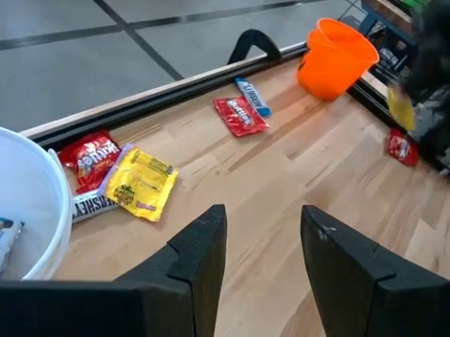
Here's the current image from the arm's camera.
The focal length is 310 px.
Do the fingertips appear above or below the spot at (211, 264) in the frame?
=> Above.
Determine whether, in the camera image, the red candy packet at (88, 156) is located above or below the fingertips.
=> Above.
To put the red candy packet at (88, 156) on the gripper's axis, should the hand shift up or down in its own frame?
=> Down.
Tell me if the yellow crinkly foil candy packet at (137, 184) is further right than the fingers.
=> No.
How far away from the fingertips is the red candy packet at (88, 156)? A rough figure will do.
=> 30 centimeters.
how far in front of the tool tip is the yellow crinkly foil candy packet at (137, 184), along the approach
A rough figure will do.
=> 23 centimeters.
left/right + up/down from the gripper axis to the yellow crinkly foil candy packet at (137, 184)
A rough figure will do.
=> Left 13 centimeters; down 9 centimeters.
